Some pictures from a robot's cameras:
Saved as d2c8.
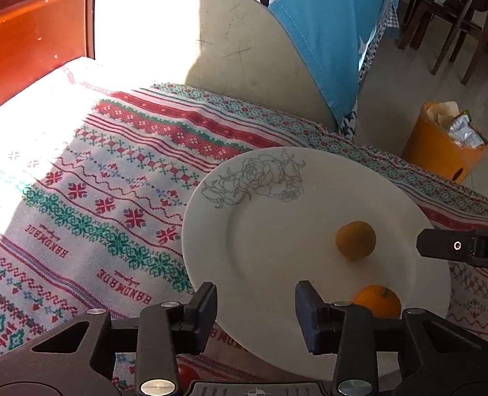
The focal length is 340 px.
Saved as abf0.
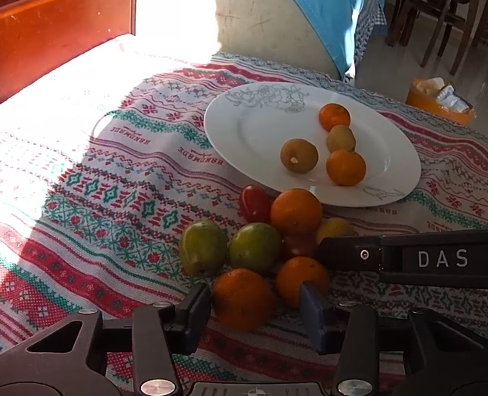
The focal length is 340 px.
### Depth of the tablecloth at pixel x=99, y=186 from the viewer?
227 millimetres

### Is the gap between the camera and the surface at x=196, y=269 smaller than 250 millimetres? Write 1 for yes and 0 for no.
1

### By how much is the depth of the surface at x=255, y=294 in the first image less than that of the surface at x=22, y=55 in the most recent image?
78 millimetres

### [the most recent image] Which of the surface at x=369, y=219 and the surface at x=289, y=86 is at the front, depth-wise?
the surface at x=369, y=219

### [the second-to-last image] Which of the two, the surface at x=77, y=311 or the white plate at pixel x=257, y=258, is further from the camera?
the white plate at pixel x=257, y=258

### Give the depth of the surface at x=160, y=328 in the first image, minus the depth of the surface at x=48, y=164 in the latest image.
-144 millimetres

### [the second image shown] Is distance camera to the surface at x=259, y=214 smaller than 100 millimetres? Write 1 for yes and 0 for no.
0

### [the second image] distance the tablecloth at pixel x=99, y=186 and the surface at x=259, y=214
117 millimetres

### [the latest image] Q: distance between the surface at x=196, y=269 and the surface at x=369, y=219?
133 millimetres

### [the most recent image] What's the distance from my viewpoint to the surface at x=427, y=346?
69 millimetres

